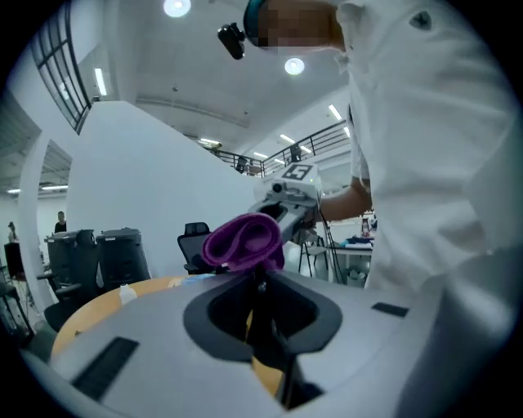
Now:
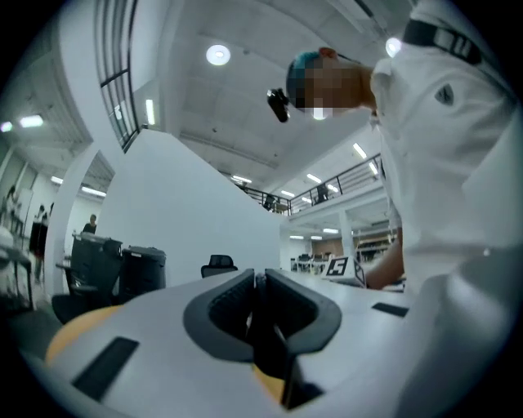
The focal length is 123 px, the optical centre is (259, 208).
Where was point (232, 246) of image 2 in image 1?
[207, 211]
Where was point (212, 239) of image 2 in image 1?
[185, 208]
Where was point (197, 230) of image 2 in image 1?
[167, 202]
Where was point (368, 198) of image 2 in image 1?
[339, 160]
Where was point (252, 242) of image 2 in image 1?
[226, 205]
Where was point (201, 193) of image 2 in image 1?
[165, 161]
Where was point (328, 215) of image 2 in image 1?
hidden
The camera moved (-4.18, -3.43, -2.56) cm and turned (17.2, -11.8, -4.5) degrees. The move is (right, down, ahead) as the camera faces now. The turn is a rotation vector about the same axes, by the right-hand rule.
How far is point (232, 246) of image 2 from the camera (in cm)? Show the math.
Same point in image 1: (207, 211)
Lens distortion: small
Without the rotation = (207, 211) rotated by (-17.2, 11.8, 4.5) degrees = (232, 245)
Shift in y = 245 - 246 = -1 px, too small to triangulate
Depth ≈ 239.5 cm
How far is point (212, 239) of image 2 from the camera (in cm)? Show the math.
Same point in image 1: (185, 208)
Lens distortion: too large to triangulate
Depth ≈ 224.5 cm
